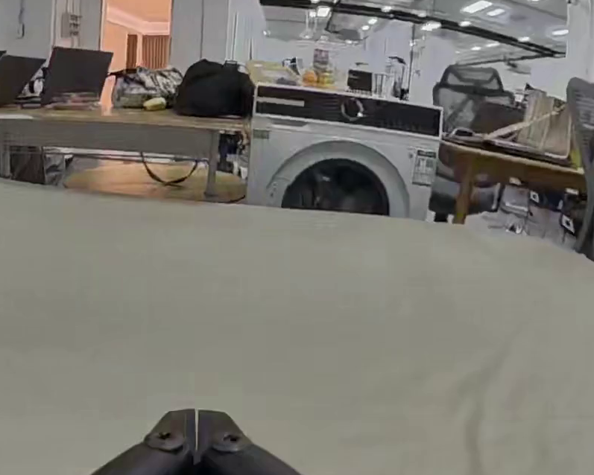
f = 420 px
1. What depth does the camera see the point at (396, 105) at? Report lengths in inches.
48.3
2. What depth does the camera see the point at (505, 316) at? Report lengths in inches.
22.1
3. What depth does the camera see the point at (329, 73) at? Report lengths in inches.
54.3
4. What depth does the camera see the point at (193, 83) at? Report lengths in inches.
45.6
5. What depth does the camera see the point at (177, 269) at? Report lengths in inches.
22.0
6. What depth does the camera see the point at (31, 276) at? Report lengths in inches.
18.0
